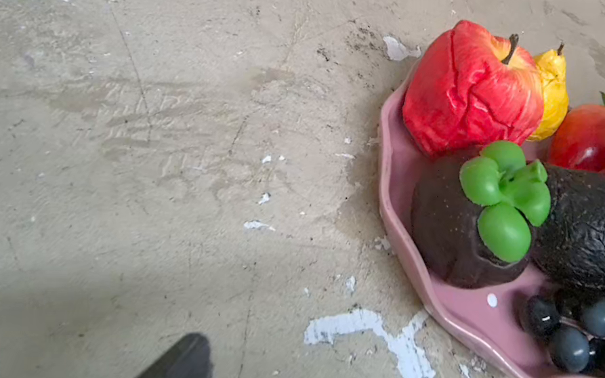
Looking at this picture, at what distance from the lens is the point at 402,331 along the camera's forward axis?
21.8 cm

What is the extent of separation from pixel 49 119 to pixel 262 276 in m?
0.104

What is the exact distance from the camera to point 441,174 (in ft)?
0.655

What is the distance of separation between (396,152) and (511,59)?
0.077 meters

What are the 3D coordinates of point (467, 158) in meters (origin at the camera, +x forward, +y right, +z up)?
(0.195, 0.074, 0.012)

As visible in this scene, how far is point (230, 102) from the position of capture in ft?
0.807

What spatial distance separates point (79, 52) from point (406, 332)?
190 mm

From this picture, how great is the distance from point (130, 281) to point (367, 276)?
95 millimetres

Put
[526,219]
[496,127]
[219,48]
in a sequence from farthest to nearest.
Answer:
[219,48] > [496,127] > [526,219]

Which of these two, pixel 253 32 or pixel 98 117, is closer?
pixel 98 117

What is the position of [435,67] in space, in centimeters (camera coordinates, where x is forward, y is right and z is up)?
(22.0, 6.7, 5.7)

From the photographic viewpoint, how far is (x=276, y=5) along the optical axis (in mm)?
287

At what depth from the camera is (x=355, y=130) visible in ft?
0.855

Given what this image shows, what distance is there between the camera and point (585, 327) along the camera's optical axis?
202 mm

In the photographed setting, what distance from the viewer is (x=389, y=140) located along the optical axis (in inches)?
9.07

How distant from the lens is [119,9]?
25.2 centimetres

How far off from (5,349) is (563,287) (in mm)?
223

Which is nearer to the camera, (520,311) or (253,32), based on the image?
(520,311)

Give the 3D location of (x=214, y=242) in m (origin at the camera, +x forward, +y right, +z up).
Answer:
(0.213, -0.033, -0.019)

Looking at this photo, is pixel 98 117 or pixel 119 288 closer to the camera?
pixel 119 288

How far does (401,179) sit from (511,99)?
6.8 cm

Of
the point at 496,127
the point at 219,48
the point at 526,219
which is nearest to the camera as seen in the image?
the point at 526,219

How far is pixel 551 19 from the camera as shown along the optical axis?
398 mm
